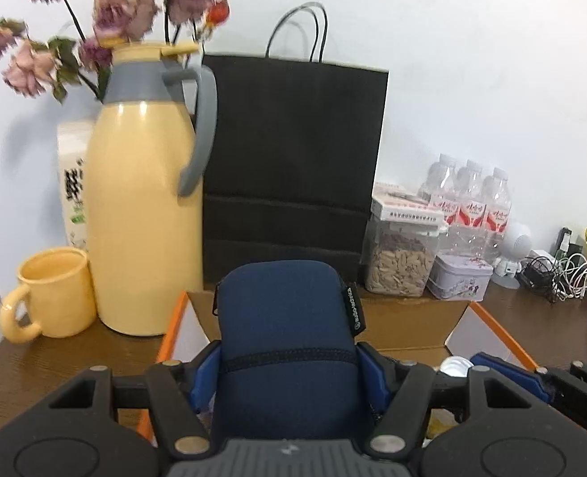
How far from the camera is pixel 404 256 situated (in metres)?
0.477

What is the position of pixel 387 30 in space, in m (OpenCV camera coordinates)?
(0.161, -0.363, 0.479)

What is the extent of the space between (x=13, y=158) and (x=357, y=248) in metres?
0.693

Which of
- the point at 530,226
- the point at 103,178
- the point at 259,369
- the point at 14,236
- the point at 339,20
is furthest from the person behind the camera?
the point at 530,226

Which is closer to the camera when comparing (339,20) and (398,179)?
(339,20)

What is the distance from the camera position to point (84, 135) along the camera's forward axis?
361 mm

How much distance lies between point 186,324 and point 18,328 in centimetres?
20.2

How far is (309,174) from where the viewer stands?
44.9cm

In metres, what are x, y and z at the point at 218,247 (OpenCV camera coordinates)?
(-0.107, 0.012, 0.471)

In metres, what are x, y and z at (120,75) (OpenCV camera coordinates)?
(-0.171, -0.167, 0.275)

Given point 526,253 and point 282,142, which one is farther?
point 526,253

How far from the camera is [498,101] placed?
52.7 cm

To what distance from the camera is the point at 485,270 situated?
49.4cm

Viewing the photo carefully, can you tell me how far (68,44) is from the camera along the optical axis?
1.094ft

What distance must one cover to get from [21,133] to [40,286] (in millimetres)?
431

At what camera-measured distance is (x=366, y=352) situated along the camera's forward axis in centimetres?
12.4

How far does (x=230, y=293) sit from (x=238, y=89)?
35.1 centimetres

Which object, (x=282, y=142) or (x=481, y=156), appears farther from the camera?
(x=481, y=156)

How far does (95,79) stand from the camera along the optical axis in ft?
1.213

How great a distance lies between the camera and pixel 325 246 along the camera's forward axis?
48.1 centimetres

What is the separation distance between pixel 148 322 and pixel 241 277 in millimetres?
237

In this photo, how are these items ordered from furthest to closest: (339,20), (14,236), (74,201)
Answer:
(14,236)
(339,20)
(74,201)

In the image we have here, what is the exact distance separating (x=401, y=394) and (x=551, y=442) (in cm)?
4.3
